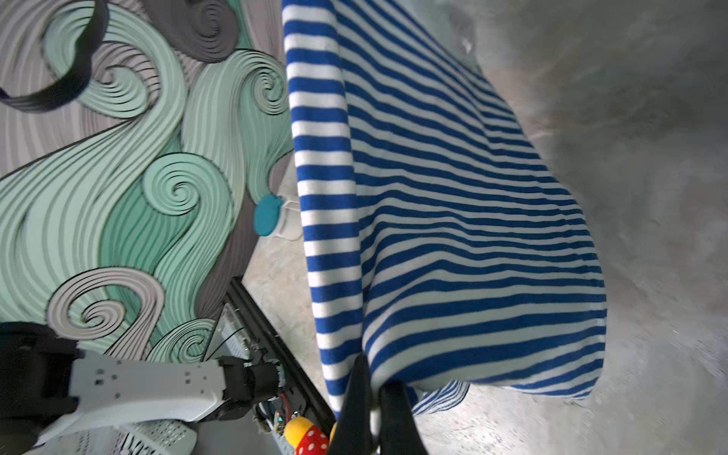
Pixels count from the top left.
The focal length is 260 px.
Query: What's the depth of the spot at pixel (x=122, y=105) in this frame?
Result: 18.2 inches
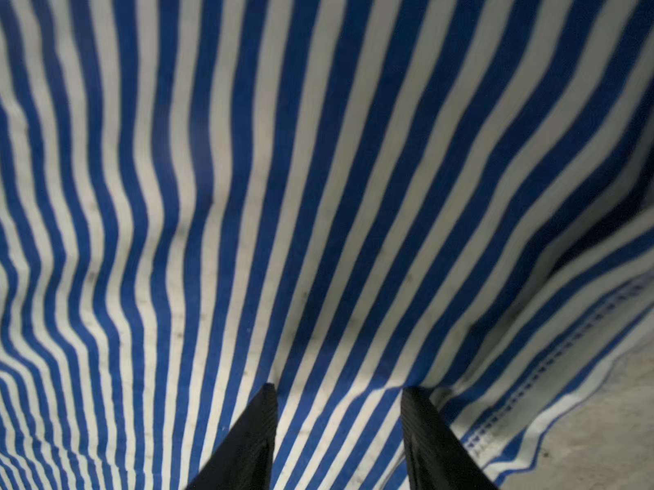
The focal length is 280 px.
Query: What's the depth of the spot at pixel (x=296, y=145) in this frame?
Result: 2.9 inches
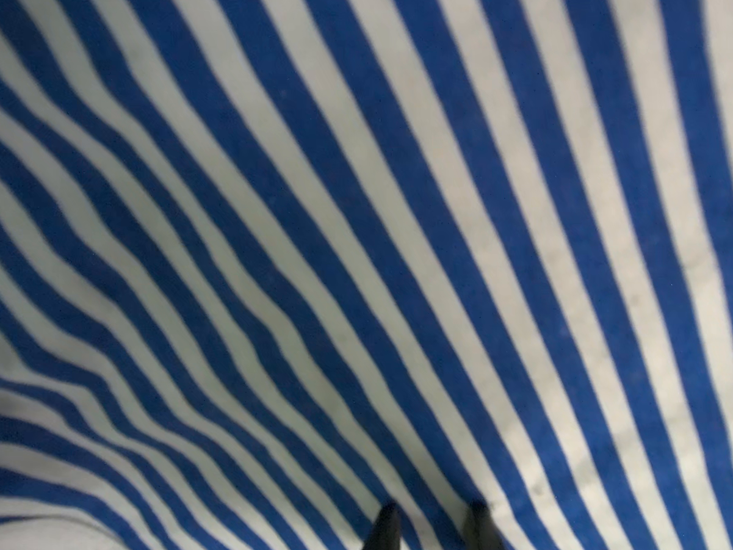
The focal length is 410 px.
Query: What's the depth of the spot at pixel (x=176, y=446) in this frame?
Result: 4.2 inches
